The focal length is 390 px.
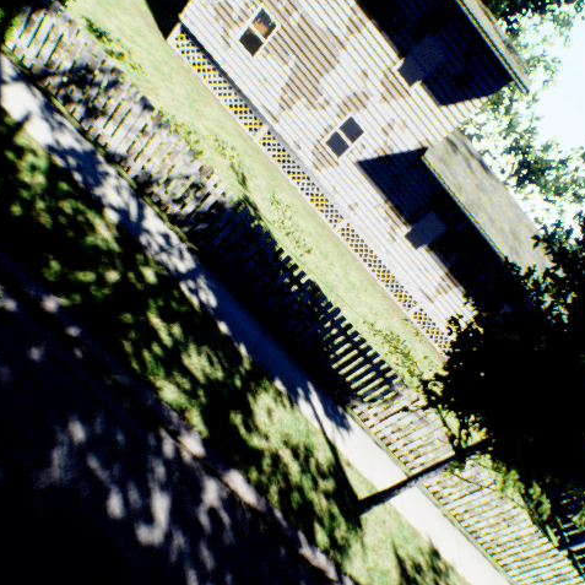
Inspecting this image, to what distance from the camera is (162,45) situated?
15353 millimetres

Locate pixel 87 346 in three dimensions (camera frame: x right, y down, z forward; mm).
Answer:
(-2276, 612, 4313)

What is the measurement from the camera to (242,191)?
11697mm

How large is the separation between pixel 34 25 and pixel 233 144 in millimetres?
7804

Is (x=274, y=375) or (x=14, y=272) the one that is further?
(x=274, y=375)

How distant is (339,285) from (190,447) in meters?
9.26

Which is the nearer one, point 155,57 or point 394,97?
point 155,57

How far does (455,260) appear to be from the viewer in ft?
54.4

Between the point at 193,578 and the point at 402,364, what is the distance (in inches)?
398

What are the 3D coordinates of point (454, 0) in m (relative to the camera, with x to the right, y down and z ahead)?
(5.07, -9.10, 12.85)

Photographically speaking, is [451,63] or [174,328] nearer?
[174,328]

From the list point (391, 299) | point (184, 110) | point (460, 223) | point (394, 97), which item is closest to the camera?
point (184, 110)

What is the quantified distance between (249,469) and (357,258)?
1354cm

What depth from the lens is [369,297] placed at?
1511 cm

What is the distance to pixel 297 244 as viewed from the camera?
12.3m

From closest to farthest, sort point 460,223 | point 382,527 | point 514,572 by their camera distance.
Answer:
1. point 382,527
2. point 514,572
3. point 460,223

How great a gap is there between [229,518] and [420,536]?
4.31 metres

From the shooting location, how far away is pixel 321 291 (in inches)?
452

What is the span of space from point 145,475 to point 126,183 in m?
5.11

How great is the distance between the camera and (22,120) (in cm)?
596

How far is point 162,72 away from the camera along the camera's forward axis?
13.2 m

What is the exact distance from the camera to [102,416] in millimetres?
4003

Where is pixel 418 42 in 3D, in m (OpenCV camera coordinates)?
(4.46, -8.78, 14.39)
